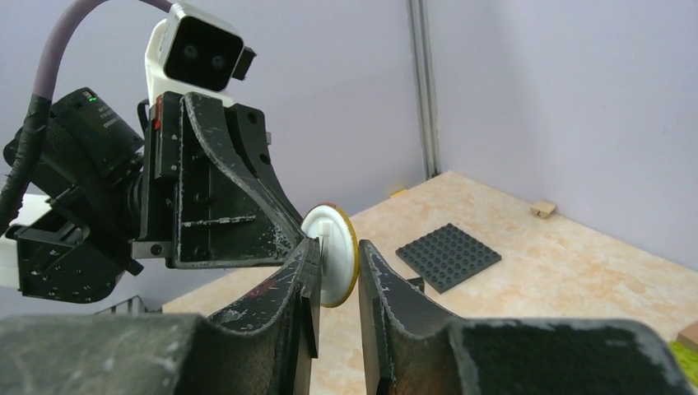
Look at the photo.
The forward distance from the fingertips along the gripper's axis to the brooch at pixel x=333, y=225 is 0.5 centimetres.
